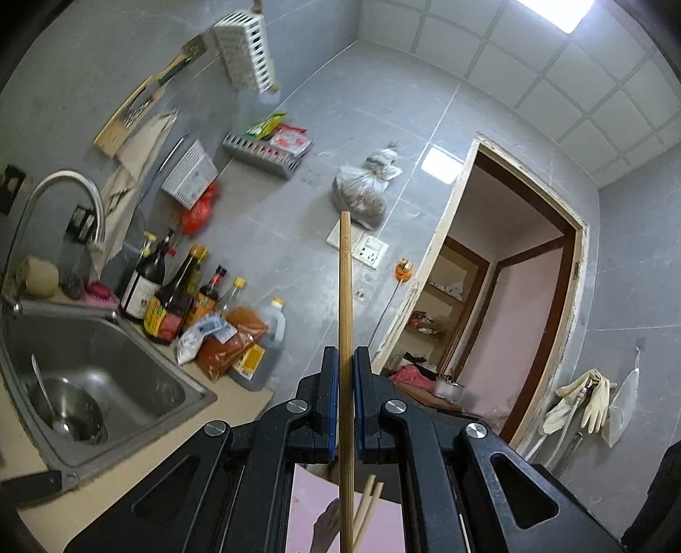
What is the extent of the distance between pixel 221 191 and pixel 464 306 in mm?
1956

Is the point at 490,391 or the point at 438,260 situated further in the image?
the point at 438,260

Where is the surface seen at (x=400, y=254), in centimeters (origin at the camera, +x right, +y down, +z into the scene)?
(18.1, -6.6, 78.3)

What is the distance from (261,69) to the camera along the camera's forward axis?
497 millimetres

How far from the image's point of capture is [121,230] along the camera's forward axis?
436 millimetres

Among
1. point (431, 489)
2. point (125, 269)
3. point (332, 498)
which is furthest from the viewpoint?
point (125, 269)

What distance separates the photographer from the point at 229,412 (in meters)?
0.442

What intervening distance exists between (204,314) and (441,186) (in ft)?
2.803

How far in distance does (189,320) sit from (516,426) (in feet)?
4.038

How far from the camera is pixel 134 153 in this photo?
15.62 inches

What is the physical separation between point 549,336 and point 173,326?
1345 mm

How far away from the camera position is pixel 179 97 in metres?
0.442

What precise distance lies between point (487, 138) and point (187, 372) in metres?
1.330

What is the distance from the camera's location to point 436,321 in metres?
2.077

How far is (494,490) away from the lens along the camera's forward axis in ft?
0.125

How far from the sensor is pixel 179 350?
20.12 inches

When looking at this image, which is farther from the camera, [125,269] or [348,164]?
[348,164]

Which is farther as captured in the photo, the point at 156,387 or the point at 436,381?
the point at 436,381

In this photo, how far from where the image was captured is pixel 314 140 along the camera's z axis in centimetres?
83.8

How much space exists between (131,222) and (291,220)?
474 millimetres

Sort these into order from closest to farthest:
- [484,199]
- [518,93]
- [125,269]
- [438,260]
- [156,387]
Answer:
[156,387]
[125,269]
[518,93]
[484,199]
[438,260]

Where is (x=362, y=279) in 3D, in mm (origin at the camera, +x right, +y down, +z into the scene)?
(64, 9, 763)

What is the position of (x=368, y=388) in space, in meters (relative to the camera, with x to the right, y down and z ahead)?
(0.010, 0.039, 0.086)
